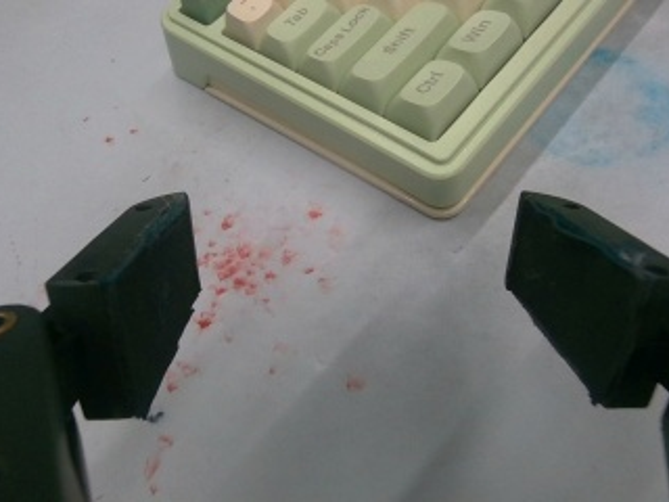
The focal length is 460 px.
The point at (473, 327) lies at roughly 12.3cm from the camera.
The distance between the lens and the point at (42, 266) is 17.2cm.
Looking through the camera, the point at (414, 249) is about 13.8cm away.
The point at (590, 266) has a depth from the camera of 8.1cm.
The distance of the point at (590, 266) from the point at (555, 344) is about 2.0cm.
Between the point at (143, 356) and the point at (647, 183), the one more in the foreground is the point at (143, 356).
